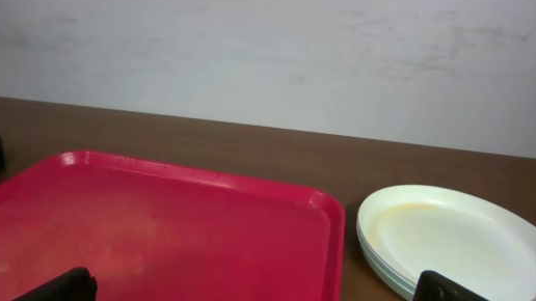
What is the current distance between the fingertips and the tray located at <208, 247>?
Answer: 265mm.
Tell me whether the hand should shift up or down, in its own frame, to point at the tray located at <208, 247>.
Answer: Down.
